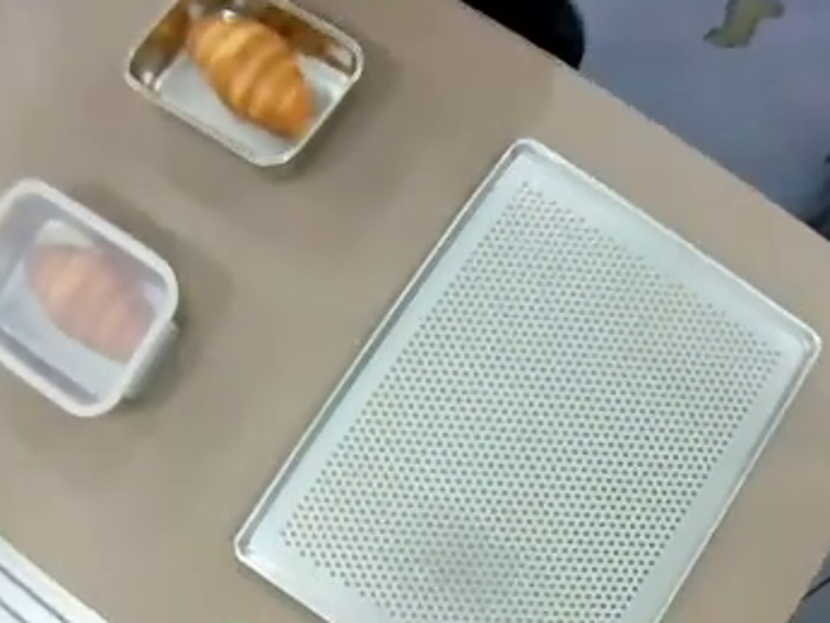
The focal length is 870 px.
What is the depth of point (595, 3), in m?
1.710
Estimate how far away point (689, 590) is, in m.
0.668
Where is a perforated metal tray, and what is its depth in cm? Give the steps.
Pixel: (518, 472)
Edge pixels: (370, 340), (697, 557)
Size in the image = √((697 − 370)² + (557 − 340)²) = 392 px
Physical size ≈ 30.8 cm
Distance = focal length × physical size ÷ size in the image = 870 × 30.8 ÷ 392 = 68.4 cm
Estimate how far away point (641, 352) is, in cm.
68.9
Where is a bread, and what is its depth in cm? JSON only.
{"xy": [244, 58], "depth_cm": 64.6}
